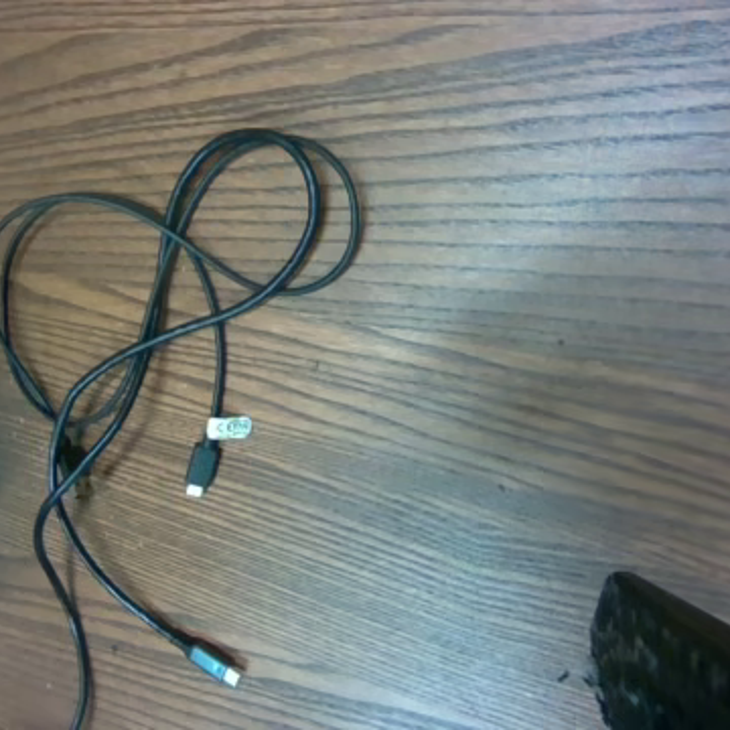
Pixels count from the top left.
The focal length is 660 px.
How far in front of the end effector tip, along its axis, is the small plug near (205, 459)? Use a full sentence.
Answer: The forward offset of the small plug near (205, 459) from the gripper's fingertips along the gripper's axis is 19.6 cm.
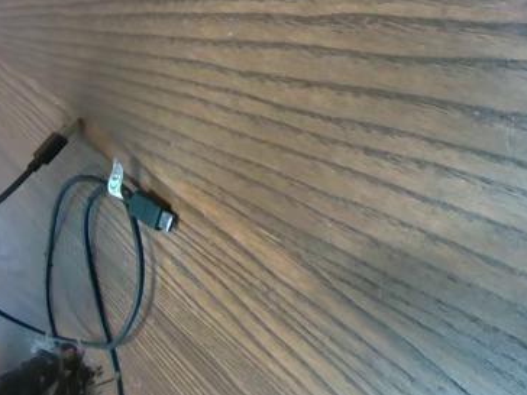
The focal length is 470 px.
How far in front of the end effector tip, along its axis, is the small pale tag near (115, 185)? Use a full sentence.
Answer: The forward offset of the small pale tag near (115, 185) from the gripper's fingertips along the gripper's axis is 15.0 cm.
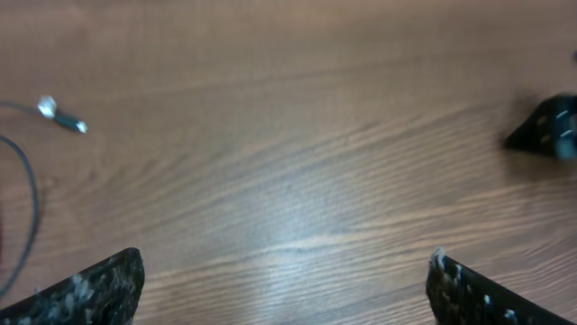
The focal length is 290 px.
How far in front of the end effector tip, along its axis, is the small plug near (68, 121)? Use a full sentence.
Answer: The forward offset of the small plug near (68, 121) from the gripper's fingertips along the gripper's axis is 23.3 cm.
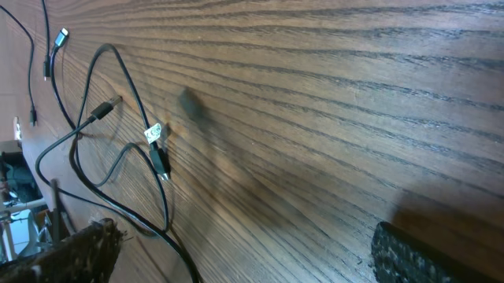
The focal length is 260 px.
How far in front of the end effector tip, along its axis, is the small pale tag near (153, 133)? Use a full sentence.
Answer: The forward offset of the small pale tag near (153, 133) from the gripper's fingertips along the gripper's axis is 11.3 cm.
